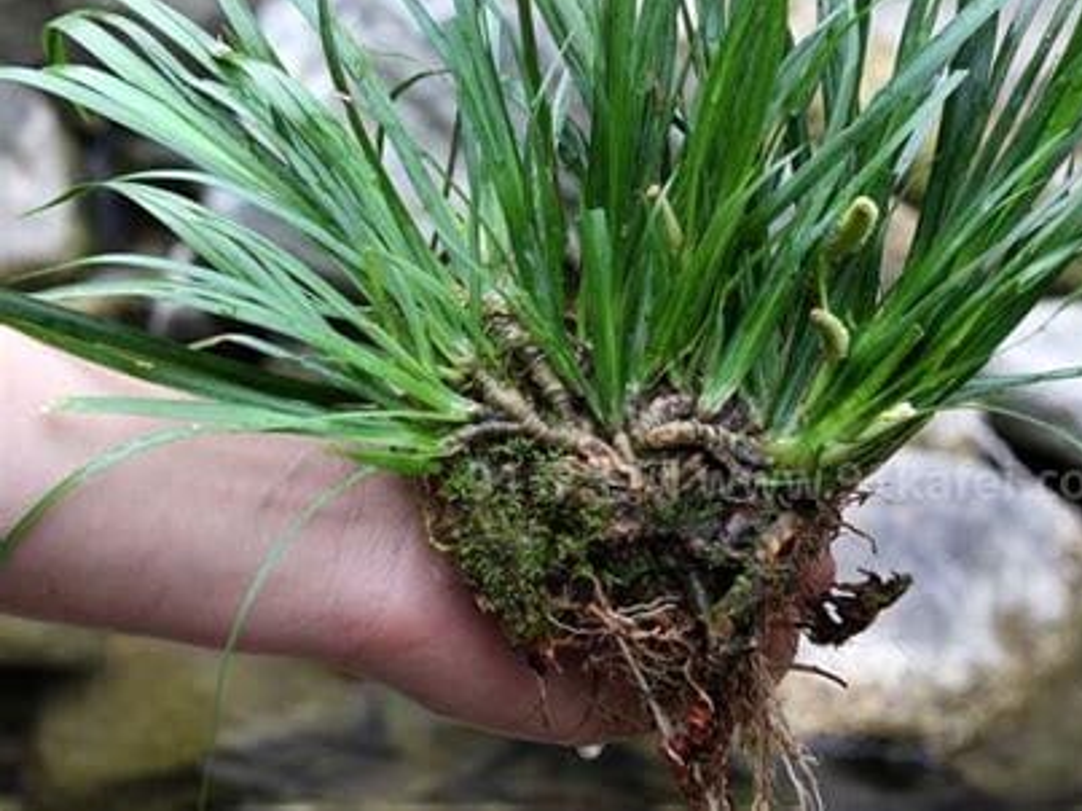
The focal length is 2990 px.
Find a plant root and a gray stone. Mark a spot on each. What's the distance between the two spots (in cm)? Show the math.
Plant root: at (651, 562), depth ≈ 78.9 cm
Gray stone: at (951, 605), depth ≈ 153.9 cm
Gap in the image plane ≈ 18.8 cm
Depth gap = 153.9 - 78.9 = 75.0 cm
Distance = √(gap in the image plane² + depth gap²) = √(18.8² + 75.0²) = 77.3 cm
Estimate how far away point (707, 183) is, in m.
0.80
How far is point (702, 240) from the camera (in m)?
0.79
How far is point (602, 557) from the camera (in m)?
0.79
